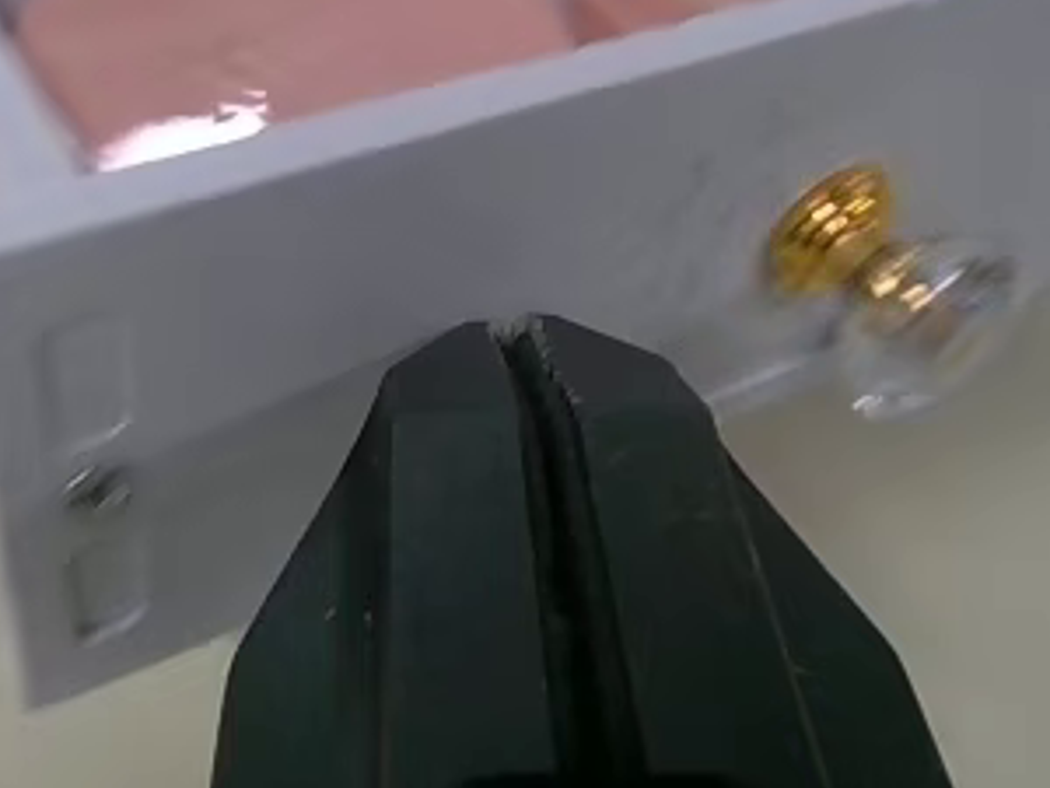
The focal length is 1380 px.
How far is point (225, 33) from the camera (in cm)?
12.7
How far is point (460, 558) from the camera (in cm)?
6.6
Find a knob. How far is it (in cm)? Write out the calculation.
Pixel: (848, 239)
Edges: (830, 179), (963, 381)
Size in the image = √((963 - 830)² + (381 - 179)²) = 242 px
Actual size ≈ 2.1 cm
Depth = focal length × actual size / size in the image = 1380 × 2.1 / 242 = 12.0 cm
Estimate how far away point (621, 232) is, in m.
0.105
